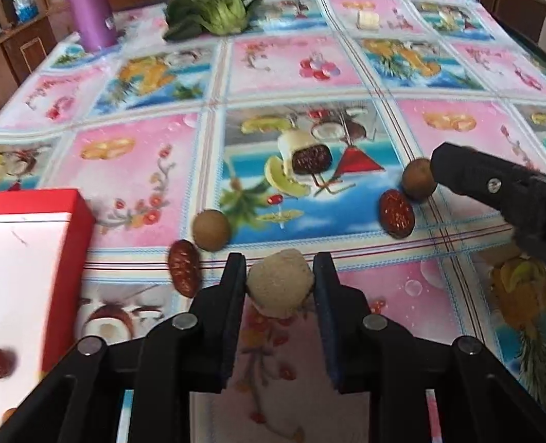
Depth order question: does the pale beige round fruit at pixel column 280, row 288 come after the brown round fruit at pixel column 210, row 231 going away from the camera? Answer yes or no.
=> no
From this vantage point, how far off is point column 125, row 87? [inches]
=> 11.5 in
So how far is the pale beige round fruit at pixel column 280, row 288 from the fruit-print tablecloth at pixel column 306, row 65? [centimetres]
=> 25.4 cm
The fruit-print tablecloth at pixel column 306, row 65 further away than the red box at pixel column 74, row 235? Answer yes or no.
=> yes
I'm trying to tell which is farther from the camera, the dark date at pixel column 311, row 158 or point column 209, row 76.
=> point column 209, row 76
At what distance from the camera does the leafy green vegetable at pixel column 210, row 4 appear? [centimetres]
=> 30.7 cm
